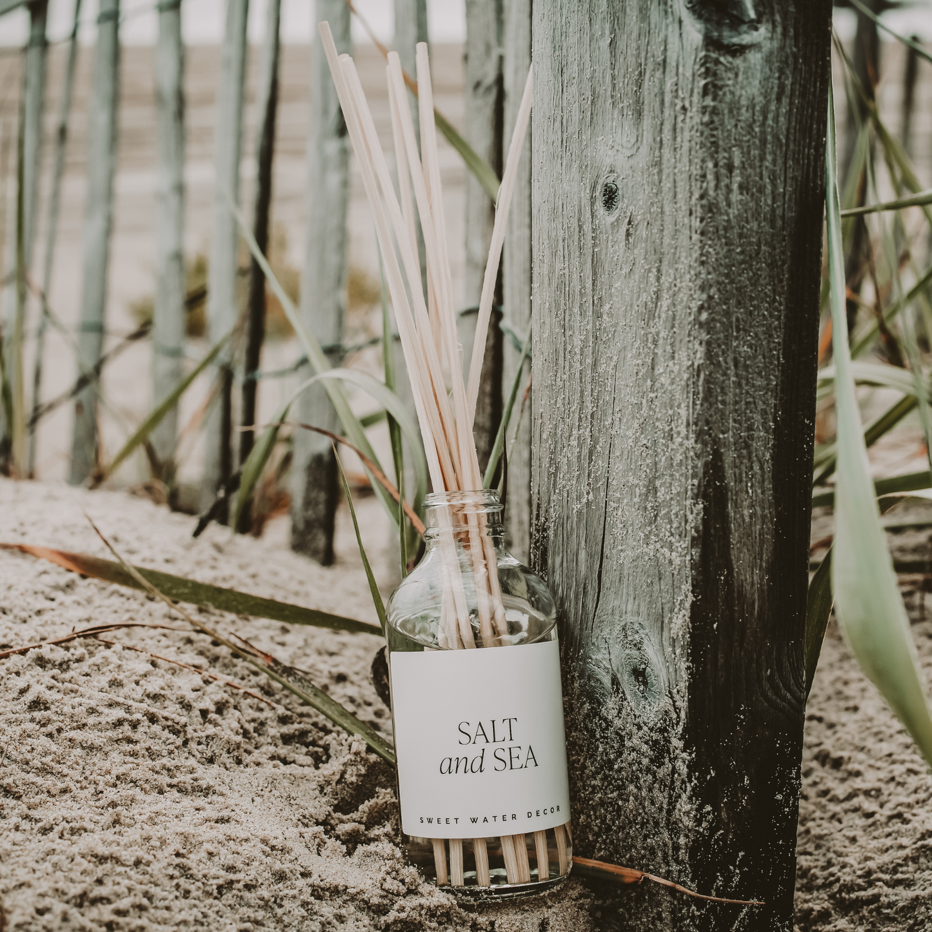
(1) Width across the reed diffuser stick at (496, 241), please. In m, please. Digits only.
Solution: 0.003
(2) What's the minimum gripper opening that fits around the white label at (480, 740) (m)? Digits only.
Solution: 0.049
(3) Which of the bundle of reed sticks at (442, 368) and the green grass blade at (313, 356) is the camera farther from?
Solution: green grass blade
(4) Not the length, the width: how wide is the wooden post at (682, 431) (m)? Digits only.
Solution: 0.072
